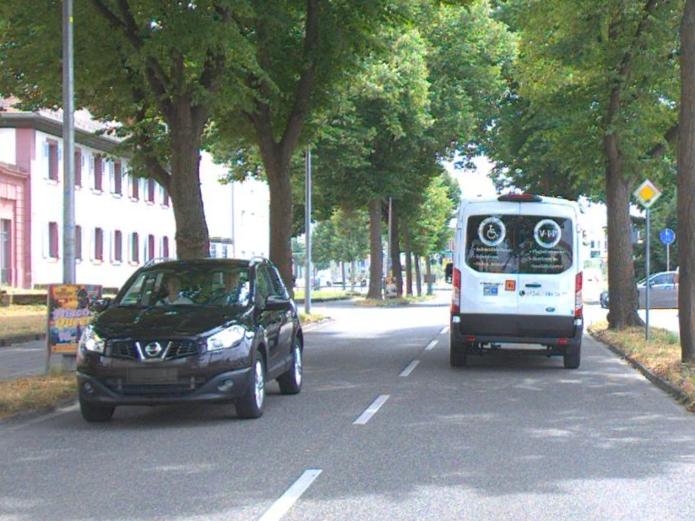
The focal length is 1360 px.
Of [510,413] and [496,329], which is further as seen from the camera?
[496,329]

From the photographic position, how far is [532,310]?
1931cm

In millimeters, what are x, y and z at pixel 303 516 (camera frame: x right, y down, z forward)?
(-261, 1487, 8424)

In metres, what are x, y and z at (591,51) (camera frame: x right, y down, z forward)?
(5.00, -4.10, 27.68)

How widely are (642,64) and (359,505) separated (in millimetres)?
20661

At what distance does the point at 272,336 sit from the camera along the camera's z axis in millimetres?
14157

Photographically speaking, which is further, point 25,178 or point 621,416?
point 25,178

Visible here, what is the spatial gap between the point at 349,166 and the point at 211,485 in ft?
149

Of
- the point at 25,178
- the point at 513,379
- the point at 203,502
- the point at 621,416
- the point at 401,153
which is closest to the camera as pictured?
the point at 203,502

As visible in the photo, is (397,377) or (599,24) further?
(599,24)

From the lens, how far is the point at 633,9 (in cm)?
2335

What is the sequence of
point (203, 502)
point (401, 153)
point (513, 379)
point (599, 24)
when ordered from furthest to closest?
point (401, 153) → point (599, 24) → point (513, 379) → point (203, 502)

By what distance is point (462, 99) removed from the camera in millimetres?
58346

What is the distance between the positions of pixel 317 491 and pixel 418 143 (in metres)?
49.7

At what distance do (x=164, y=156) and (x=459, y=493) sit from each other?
1898 centimetres

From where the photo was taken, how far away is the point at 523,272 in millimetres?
19429

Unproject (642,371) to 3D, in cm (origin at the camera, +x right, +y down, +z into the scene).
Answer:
(443, 161, 2022)

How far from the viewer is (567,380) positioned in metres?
18.7

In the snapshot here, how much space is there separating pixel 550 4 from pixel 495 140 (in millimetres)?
31228

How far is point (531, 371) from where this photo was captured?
19909 millimetres

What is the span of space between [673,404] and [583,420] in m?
2.04

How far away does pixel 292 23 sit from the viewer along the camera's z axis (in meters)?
34.6

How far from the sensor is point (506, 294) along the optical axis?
19.4 m
